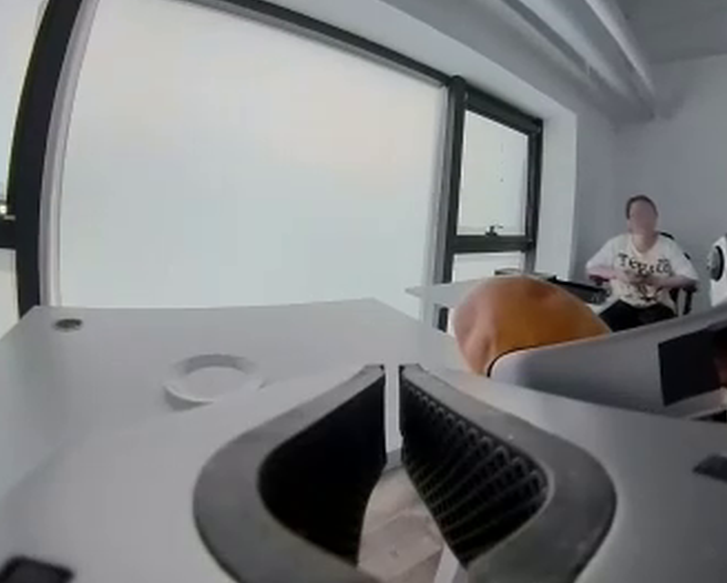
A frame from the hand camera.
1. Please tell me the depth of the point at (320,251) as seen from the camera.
4.2 feet
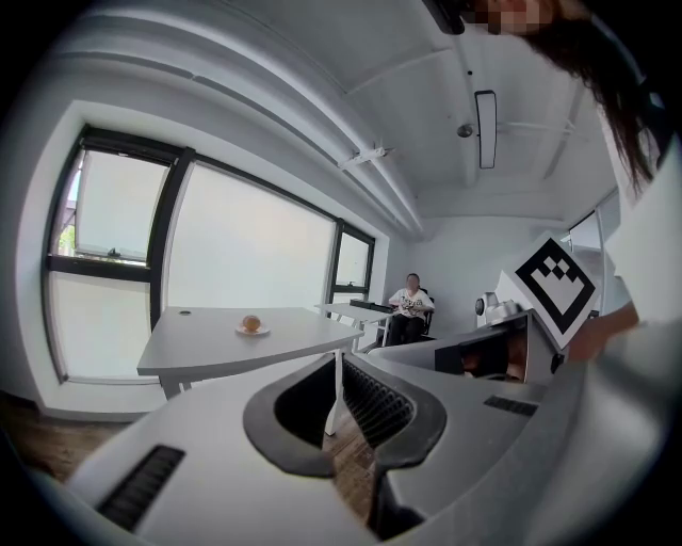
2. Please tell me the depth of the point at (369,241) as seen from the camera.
7.7 feet
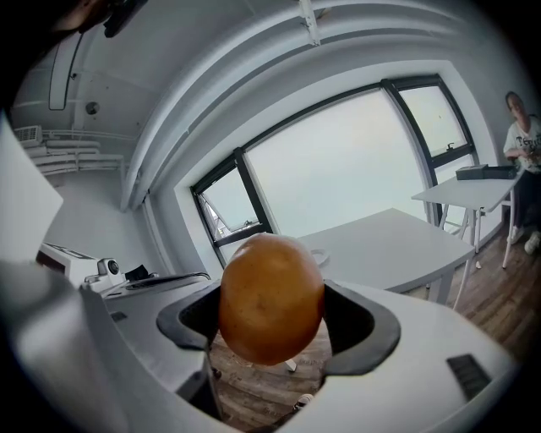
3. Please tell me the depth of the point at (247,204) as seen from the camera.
4.9 feet
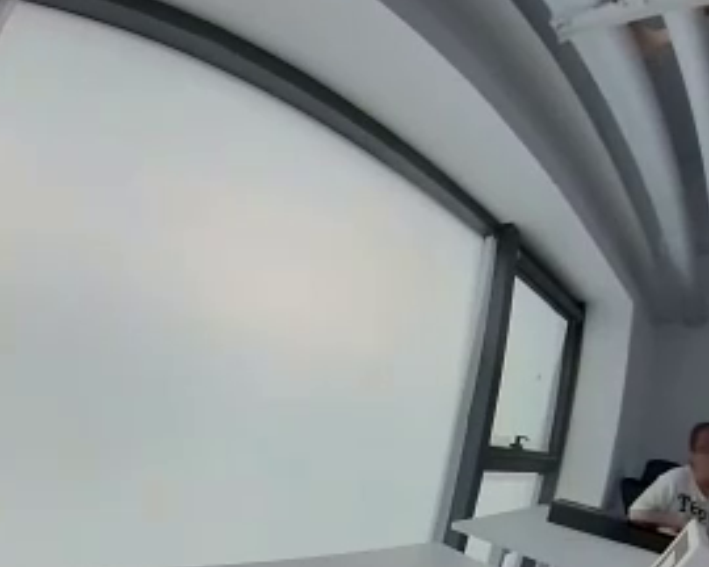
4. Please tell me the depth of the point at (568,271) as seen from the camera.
5.5 feet
